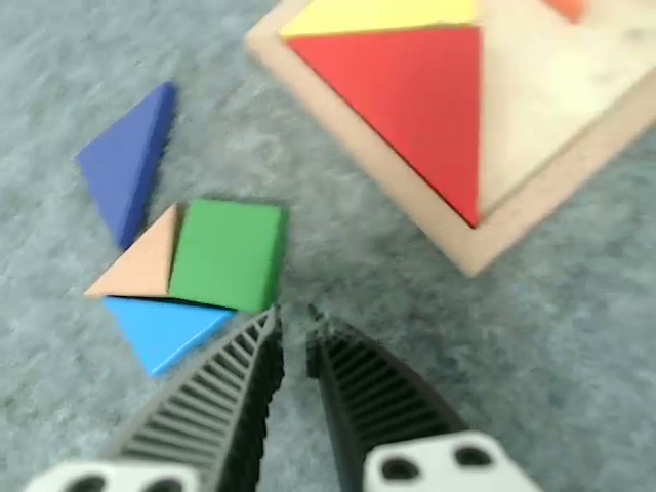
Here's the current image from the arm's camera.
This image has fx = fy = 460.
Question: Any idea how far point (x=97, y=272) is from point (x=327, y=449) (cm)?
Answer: 10.6

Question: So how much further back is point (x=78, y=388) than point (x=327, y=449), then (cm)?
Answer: 2.3

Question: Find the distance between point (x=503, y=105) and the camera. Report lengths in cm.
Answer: 14.9

